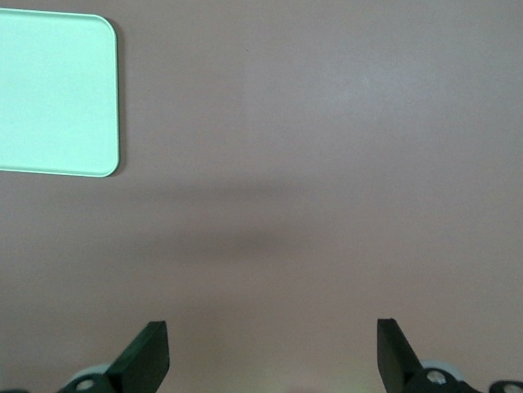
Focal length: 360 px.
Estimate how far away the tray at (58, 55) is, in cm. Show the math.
True size ~ 26.6 cm
Opposite edges: (59, 13), (59, 173)
Apparent size = 173 - 13 = 160 px
Depth = focal length * true size / apparent size = 360 * 26.6 / 160 = 59.9 cm
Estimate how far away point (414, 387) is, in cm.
10.1
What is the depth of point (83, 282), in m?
0.671
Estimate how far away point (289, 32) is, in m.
0.575
